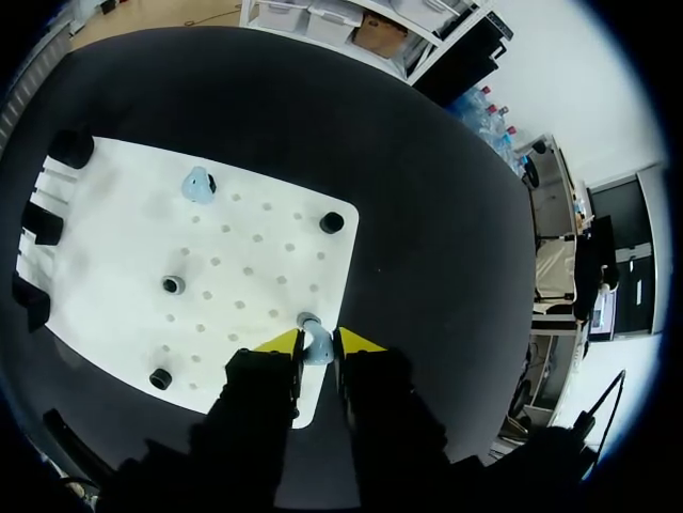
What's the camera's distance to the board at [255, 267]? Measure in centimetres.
12.4 centimetres

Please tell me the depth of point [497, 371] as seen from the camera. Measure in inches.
8.1 inches

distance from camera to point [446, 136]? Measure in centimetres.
21.2 centimetres

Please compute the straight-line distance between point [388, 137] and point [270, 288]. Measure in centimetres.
15.9 centimetres

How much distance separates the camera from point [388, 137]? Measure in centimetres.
17.8 centimetres

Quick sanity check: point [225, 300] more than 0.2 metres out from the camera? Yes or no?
No

